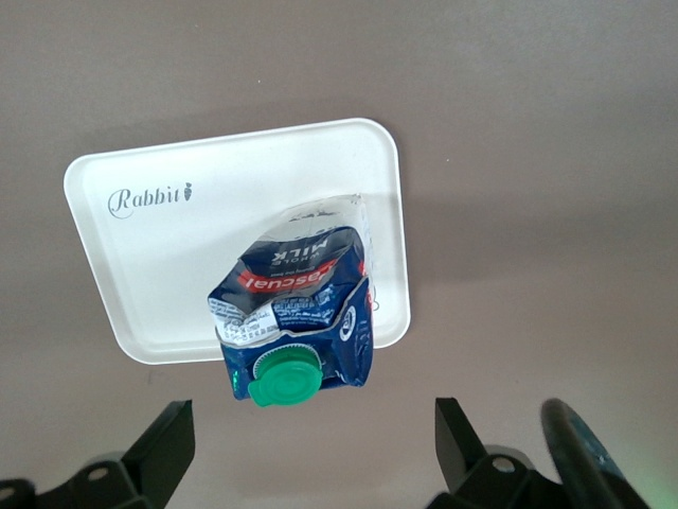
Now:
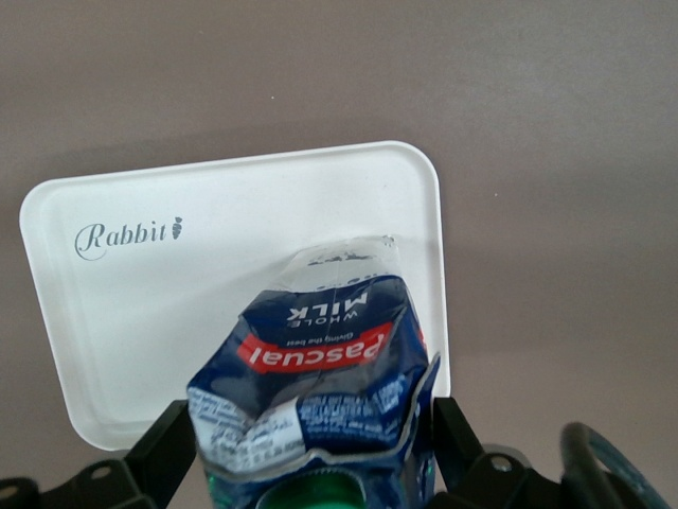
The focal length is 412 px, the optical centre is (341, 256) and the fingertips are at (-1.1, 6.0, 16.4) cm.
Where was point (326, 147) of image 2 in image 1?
[305, 124]
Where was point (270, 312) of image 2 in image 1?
[260, 256]
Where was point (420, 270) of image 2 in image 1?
[384, 221]
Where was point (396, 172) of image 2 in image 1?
[363, 143]
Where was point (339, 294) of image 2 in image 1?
[309, 241]
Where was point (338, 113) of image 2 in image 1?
[314, 94]
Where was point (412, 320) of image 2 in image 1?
[353, 256]
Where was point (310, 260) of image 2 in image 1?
[292, 217]
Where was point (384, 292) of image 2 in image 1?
[338, 238]
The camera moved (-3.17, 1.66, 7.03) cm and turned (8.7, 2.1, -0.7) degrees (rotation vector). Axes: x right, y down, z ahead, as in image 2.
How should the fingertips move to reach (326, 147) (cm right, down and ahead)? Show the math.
Same point in image 1: (305, 124)
Lens distortion: small
Without the rotation = (305, 124) rotated by (-8.7, -2.1, 0.7) degrees = (292, 189)
Disparity in y = 189 − 147 = 42 px
Pixels from centre = 189 − 256 = -67 px
Depth = (focal length × move down − pixels from centre × move ahead) ÷ disparity = (412 × 1.66 − (-67) × 7.03) ÷ 42 = (683.92 − (-471.01)) ÷ 42 = 1154.93 ÷ 42 = 27.5 cm
Right of the camera = (x − centre x) × depth ÷ focal length = (326 − 341) × 27.5 ÷ 412 = -1.0 cm
Down from the camera = (y − centre y) × depth ÷ focal length = (147 − 256) × 27.5 ÷ 412 = -7.3 cm
Offset = (right, down, depth) − fingertips = (-1.0, -7.3, 27.5) − (-1.1, 6.0, 16.4) = (0.1, -13.3, 11.1) cm
Between the fingers? no
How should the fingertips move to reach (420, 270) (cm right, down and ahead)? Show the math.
Same point in image 1: (384, 221)
Lens distortion: small
Without the rotation = (384, 221) rotated by (-8.7, -2.1, 0.7) degrees = (369, 284)
Disparity in x = 369 − 420 = -51 px
Pixels from centre = 369 − 341 = 28 px
Depth = (focal length × move right − pixels from centre × move ahead) ÷ disparity = (412 × (-3.17) − 28 × 7.03) ÷ (-51) = (-1306.04 − 196.84) ÷ (-51) = -1502.88 ÷ (-51) = 29.5 cm
Right of the camera = (x − centre x) × depth ÷ focal length = (420 − 341) × 29.5 ÷ 412 = 5.7 cm
Down from the camera = (y − centre y) × depth ÷ focal length = (270 − 256) × 29.5 ÷ 412 = 1.0 cm
Offset = (right, down, depth) − fingertips = (5.7, 1.0, 29.5) − (-1.1, 6.0, 16.4) = (6.8, -5.0, 13.1) cm
Between the fingers? no
